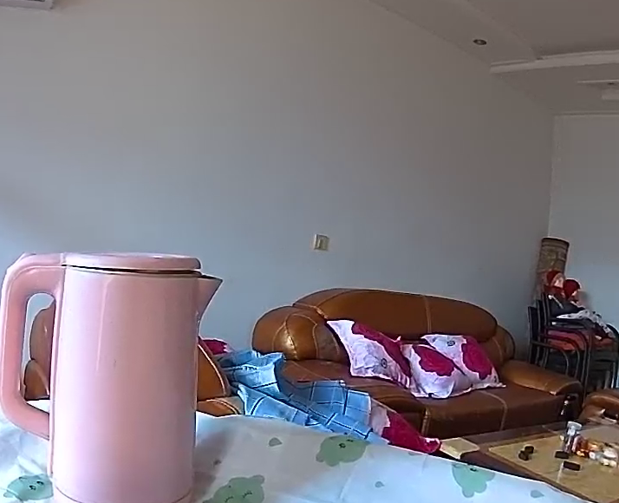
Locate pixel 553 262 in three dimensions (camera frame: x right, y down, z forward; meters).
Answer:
(2.208, -0.001, 4.494)

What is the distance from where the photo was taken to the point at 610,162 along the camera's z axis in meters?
4.175

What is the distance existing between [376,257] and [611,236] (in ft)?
7.501

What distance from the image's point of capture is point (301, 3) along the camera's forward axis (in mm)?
3083

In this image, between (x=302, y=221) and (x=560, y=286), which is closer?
(x=302, y=221)

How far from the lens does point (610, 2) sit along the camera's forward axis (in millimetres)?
2726

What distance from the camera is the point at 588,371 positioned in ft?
11.654

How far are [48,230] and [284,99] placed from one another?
1.510 metres

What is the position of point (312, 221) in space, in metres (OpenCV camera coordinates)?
(0.020, -0.177, 3.150)

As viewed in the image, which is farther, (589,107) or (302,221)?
(589,107)

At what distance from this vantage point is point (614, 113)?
4.186m

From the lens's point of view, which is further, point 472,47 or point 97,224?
point 472,47

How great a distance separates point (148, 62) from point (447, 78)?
2246mm

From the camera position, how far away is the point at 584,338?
3597 mm

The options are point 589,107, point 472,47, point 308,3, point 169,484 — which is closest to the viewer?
point 169,484

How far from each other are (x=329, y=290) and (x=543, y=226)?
2503mm

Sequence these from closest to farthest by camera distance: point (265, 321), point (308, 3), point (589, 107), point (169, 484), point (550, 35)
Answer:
point (169, 484) < point (265, 321) < point (308, 3) < point (550, 35) < point (589, 107)

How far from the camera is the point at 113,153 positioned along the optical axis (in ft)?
8.126

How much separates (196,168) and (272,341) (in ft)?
3.235

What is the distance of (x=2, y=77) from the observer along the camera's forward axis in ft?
7.037

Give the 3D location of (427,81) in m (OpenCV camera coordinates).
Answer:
(0.865, -1.265, 3.694)

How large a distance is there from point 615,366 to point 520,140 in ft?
6.663

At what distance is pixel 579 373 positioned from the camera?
3.564 m
